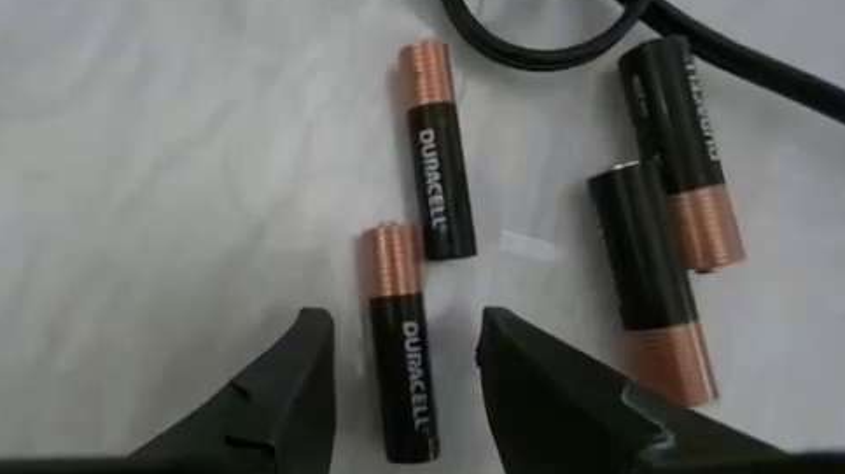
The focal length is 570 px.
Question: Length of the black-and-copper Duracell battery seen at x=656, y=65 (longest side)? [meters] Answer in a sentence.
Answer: The estimated length of the black-and-copper Duracell battery seen at x=656, y=65 is 0.048 meters.

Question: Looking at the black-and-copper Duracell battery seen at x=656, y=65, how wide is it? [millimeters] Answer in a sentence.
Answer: Side to side, the width of the black-and-copper Duracell battery seen at x=656, y=65 is about 12 millimeters.

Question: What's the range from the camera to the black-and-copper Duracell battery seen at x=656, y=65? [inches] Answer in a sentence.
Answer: The camera sees the black-and-copper Duracell battery seen at x=656, y=65 at a depth of 4.6 inches.

